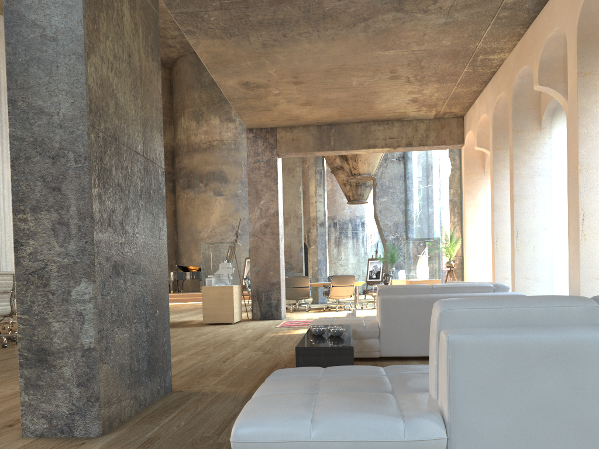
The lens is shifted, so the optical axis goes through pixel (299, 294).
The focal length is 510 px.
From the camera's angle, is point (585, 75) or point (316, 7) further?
point (316, 7)

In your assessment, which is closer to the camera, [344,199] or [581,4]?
[581,4]

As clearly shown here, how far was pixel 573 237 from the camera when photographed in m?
5.30

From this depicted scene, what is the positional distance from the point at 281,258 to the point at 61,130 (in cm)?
794

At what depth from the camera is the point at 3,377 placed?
4.59 m

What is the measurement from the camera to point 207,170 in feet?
78.9

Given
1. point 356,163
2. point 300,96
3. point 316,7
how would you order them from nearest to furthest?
point 316,7
point 300,96
point 356,163

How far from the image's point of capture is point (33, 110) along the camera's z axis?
268 centimetres

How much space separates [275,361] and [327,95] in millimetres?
5326

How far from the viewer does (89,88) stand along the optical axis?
8.79ft

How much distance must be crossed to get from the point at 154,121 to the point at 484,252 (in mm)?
7912

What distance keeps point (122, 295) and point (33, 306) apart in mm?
474

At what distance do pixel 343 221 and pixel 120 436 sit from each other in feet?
70.3

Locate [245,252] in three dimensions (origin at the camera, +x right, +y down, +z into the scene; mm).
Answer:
(-2531, -1973, 24305)

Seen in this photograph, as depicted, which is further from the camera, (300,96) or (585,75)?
(300,96)

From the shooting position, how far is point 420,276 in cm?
3015

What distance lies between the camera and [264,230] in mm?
10342

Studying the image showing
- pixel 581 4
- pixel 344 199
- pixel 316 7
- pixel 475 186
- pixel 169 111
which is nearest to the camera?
pixel 581 4

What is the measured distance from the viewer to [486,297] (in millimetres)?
1767

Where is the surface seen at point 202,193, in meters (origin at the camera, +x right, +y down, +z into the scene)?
(-4.54, -4.70, 24.13)

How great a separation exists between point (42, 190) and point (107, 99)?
640mm

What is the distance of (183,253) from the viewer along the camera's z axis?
2500cm

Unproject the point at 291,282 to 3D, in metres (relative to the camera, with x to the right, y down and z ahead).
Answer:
(-0.19, -0.29, 12.40)
